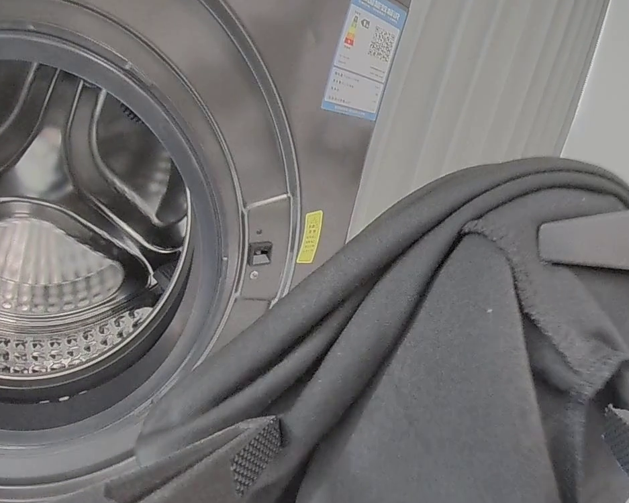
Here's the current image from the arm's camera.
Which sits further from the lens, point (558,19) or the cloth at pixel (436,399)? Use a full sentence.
Between the cloth at pixel (436,399) and point (558,19), the object deeper in the scene is point (558,19).
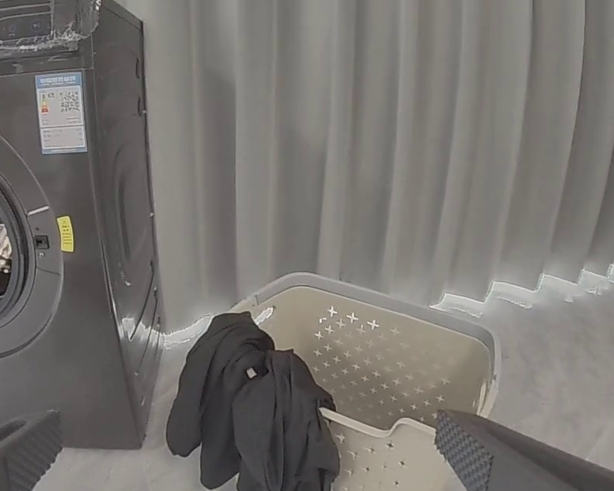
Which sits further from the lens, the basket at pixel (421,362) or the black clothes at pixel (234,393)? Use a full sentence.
Between the black clothes at pixel (234,393) and the basket at pixel (421,362), the object deeper in the scene is the basket.
